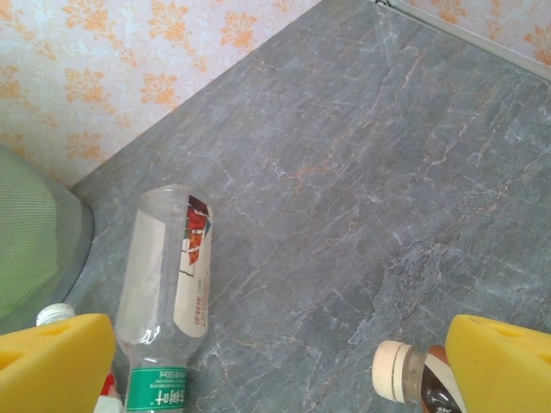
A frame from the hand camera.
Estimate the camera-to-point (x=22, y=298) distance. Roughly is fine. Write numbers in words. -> Thirty-two centimetres.
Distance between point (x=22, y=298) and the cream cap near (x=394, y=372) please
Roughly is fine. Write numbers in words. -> Thirty-four centimetres.
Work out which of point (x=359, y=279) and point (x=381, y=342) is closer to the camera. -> Point (x=381, y=342).
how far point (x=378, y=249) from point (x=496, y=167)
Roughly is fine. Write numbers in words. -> Eleven centimetres.
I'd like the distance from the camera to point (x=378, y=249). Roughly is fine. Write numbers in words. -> Twenty-six centimetres.
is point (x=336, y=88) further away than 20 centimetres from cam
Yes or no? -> Yes.
